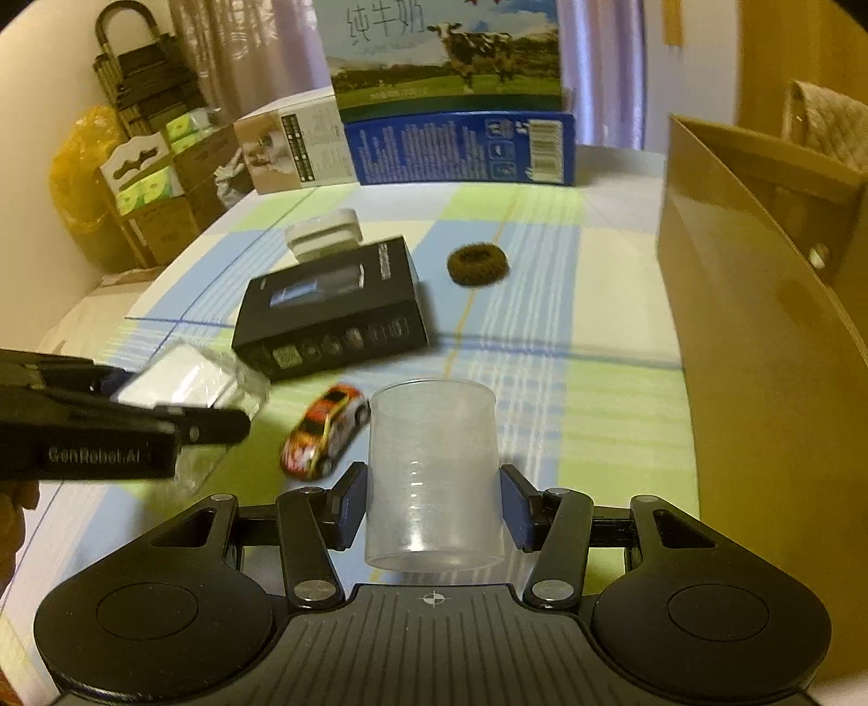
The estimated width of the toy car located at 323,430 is 3.2 cm.
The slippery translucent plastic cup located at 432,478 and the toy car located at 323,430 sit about 10.7 cm from each other.
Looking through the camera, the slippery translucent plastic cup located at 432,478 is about 12.6 cm away.
